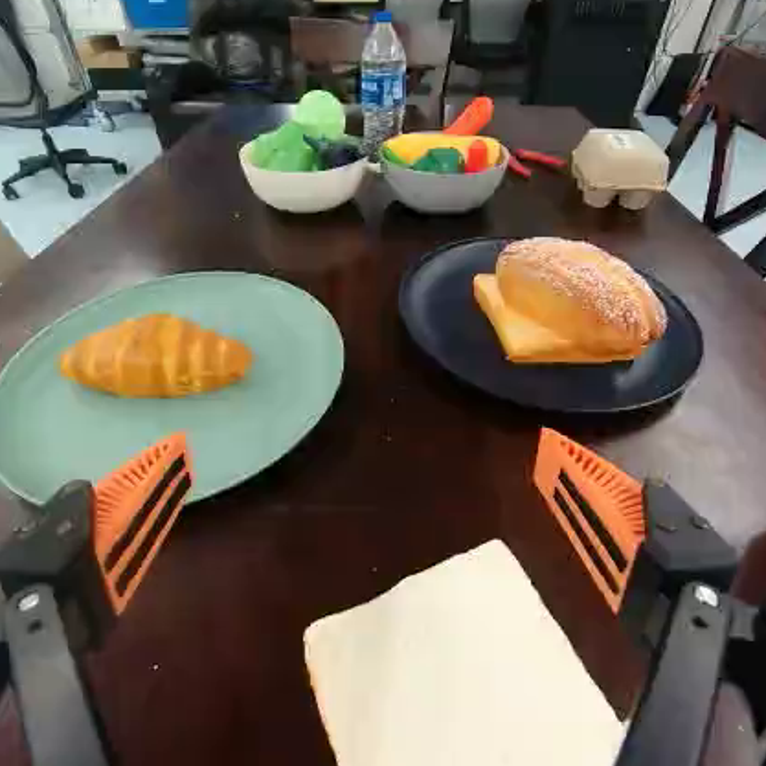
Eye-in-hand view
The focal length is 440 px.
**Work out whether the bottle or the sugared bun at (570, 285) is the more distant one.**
bottle

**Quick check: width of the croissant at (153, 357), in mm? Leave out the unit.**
61

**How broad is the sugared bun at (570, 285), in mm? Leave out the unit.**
69

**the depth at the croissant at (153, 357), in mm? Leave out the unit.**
308

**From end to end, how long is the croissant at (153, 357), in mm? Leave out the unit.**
138

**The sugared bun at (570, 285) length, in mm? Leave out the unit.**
131

